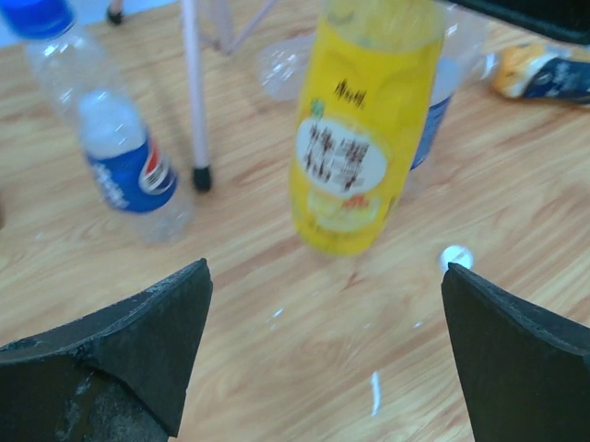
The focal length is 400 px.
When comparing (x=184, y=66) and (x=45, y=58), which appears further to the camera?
(x=184, y=66)

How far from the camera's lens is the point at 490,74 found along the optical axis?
0.475 metres

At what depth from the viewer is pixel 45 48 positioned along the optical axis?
0.728ft

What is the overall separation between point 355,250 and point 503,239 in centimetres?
20.5

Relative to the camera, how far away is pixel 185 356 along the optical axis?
0.409ft

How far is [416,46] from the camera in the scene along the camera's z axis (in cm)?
15.7

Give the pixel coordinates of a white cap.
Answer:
(455,256)

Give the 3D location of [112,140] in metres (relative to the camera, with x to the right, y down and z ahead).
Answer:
(-0.116, -0.052, 0.265)

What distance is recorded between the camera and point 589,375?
0.063m

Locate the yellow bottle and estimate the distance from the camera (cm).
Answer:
(344, 175), 21.4 cm

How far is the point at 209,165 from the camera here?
1.355ft

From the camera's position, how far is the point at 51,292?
1.217ft

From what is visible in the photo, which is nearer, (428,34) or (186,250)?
(428,34)

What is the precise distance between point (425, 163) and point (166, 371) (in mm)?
395

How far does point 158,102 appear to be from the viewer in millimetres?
495

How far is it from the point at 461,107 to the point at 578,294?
26.1 centimetres

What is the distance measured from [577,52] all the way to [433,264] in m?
0.337

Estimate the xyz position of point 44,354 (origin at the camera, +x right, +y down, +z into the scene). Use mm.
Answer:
(-41, 22, 69)
